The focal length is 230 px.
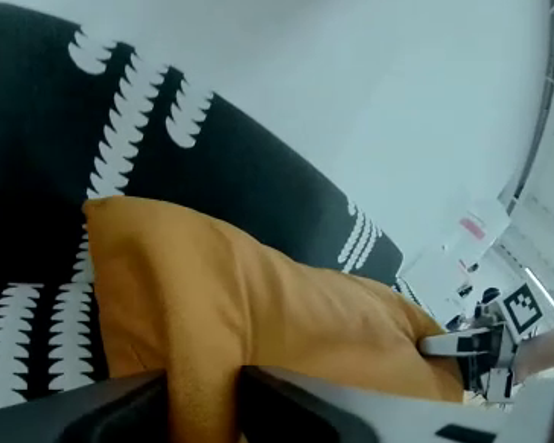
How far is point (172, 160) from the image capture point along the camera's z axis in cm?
26.1

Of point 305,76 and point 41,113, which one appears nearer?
point 41,113

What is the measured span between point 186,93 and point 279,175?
0.656ft

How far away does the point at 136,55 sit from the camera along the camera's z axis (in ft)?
0.658

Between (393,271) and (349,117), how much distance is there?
2.690ft

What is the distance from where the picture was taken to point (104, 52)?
0.172 metres

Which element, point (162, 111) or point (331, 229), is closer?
point (162, 111)

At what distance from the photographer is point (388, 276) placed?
1.037 meters

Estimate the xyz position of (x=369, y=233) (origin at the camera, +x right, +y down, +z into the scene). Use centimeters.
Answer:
(28.3, 3.3, 71.7)

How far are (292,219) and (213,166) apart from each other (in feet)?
0.674

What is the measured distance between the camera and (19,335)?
0.119 meters

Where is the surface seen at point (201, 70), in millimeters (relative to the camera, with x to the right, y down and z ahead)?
(-96, -222, 294)

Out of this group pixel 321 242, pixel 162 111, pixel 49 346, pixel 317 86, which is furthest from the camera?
pixel 321 242

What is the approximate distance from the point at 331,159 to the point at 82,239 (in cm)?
52.1

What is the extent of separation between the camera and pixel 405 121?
2.027ft

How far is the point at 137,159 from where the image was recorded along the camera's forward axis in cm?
22.9

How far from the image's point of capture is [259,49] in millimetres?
321

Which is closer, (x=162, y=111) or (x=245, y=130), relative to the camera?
(x=162, y=111)

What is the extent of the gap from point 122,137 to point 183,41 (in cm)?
16.7

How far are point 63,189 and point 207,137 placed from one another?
7.42 inches

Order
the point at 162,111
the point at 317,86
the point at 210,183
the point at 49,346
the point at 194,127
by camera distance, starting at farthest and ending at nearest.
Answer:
the point at 317,86
the point at 210,183
the point at 194,127
the point at 162,111
the point at 49,346

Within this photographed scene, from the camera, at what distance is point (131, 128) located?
214mm

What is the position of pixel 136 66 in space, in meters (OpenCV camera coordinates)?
(-0.142, -0.180, 0.201)
